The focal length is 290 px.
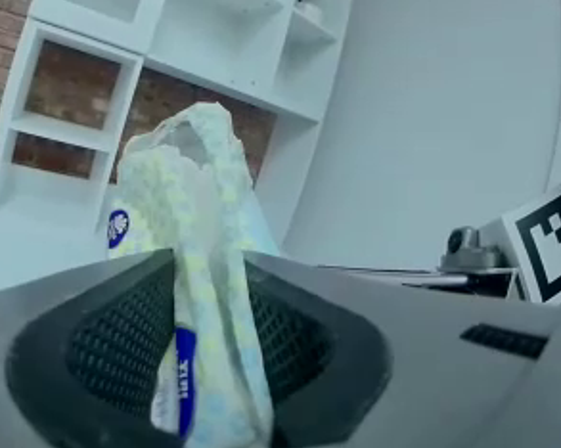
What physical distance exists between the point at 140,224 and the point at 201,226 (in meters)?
0.029

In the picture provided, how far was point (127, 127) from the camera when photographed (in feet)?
2.937

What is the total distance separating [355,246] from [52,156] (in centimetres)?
128.6

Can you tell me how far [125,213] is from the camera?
118 millimetres

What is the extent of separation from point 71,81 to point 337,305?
1.017 metres

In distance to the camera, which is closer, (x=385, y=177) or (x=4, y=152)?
(x=4, y=152)

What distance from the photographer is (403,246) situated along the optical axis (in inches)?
50.00

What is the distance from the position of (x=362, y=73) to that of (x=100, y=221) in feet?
4.319

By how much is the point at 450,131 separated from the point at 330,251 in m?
0.740

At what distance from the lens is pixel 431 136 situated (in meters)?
1.166

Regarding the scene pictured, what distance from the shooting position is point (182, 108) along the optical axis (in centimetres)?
100.4

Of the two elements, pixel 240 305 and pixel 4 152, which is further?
pixel 4 152

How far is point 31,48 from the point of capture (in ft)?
1.290

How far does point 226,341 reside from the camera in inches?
4.67

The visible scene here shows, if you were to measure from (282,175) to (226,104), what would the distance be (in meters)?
0.379

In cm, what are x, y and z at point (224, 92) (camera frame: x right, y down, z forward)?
(-17.9, -44.6, 91.9)

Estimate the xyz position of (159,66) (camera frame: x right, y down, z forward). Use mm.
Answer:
(-323, -425, 663)

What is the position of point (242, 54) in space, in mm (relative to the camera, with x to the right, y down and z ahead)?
(-114, -600, 916)

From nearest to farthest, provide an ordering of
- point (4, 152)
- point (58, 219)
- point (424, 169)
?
point (4, 152) < point (58, 219) < point (424, 169)

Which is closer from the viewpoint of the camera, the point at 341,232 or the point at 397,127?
the point at 397,127

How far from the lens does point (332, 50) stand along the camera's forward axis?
3.278 feet

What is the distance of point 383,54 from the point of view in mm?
1241

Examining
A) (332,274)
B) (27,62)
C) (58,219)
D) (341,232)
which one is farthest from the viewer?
(341,232)
